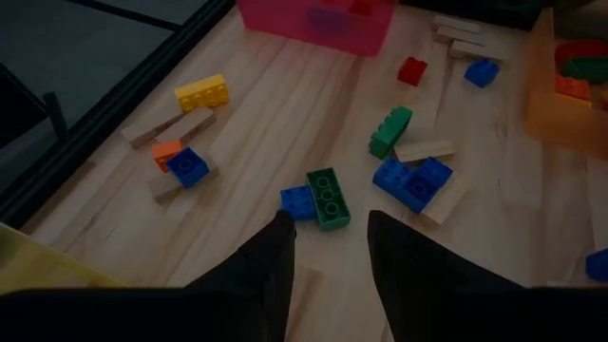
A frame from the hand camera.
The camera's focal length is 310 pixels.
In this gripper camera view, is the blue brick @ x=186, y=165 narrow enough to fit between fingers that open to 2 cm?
No

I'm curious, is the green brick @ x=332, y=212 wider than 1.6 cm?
Yes

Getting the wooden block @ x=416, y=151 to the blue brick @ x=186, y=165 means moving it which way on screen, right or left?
Left

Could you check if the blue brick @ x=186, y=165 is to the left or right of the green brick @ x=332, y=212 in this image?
Left

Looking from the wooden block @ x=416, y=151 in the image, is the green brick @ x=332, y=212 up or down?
Down

